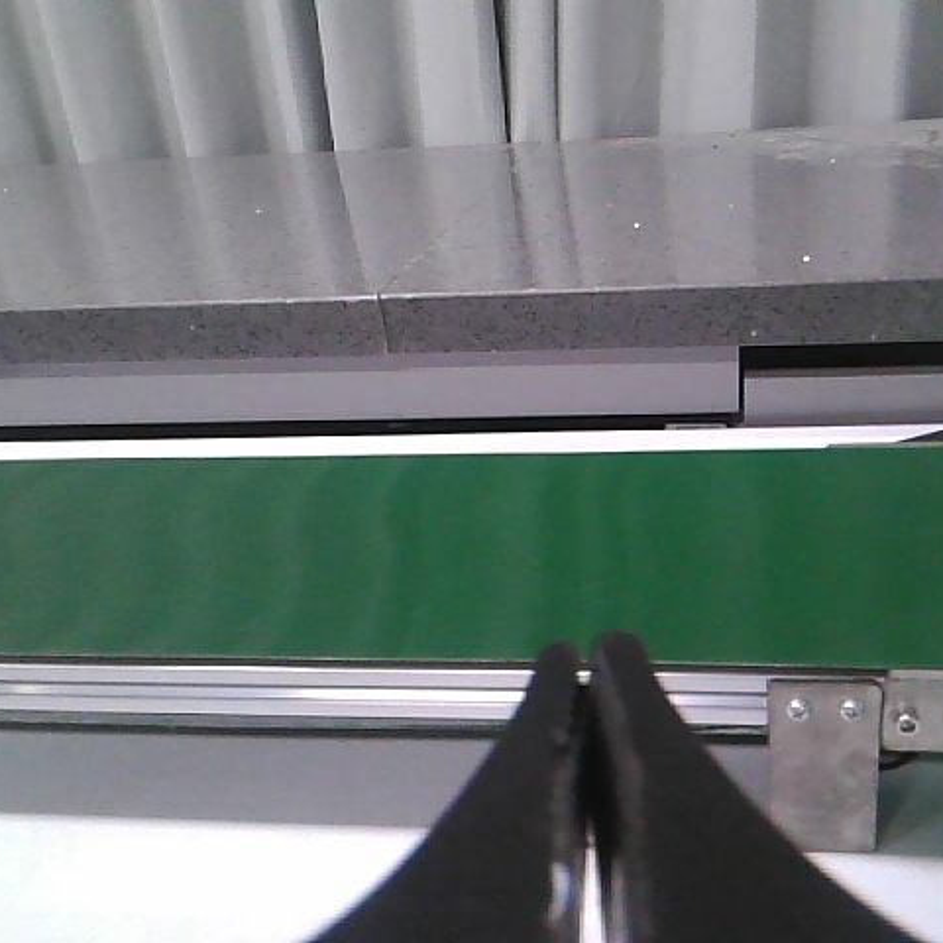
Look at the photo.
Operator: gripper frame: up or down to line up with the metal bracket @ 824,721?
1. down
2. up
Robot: 1
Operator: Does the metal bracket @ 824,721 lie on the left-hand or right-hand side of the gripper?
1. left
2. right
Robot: 2
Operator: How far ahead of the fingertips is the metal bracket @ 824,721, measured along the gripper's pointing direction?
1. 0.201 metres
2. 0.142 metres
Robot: 2
